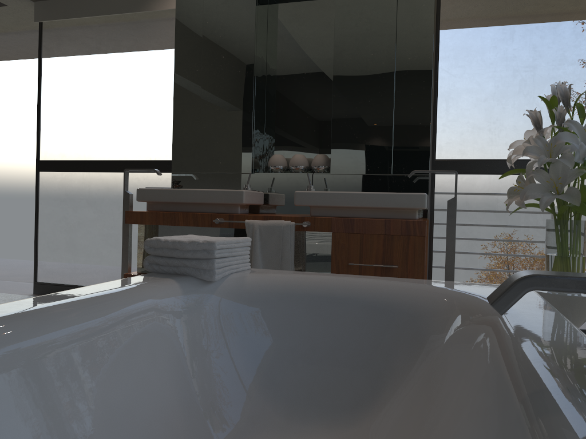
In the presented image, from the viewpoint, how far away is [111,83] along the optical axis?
6442mm

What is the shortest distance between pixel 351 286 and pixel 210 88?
7.22 ft

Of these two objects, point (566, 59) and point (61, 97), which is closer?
point (566, 59)

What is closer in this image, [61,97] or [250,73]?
[250,73]

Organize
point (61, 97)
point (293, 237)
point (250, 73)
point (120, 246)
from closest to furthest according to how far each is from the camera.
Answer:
point (293, 237) < point (250, 73) < point (120, 246) < point (61, 97)

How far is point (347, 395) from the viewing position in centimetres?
166

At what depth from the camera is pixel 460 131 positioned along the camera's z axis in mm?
5432

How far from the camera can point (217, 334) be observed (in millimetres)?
1718

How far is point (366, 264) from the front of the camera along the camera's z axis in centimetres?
278

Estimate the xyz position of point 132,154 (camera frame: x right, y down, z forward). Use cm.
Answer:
(-200, -75, 633)

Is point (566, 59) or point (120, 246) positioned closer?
point (566, 59)

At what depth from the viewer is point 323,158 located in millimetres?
3367

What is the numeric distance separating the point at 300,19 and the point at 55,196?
14.7 feet

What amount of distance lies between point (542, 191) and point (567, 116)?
411 cm

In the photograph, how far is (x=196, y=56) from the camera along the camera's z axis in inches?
141

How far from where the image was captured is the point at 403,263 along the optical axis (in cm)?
272

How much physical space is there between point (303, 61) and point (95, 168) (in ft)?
5.85

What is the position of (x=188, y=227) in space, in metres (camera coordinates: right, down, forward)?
(-0.65, 0.08, 3.14)

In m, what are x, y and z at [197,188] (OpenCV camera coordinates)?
(-0.67, -0.18, 3.58)

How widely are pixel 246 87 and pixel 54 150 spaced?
13.9ft

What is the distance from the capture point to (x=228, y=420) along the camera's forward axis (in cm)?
156

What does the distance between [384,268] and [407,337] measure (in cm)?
112

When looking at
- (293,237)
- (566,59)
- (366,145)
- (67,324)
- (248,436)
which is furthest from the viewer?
(566,59)
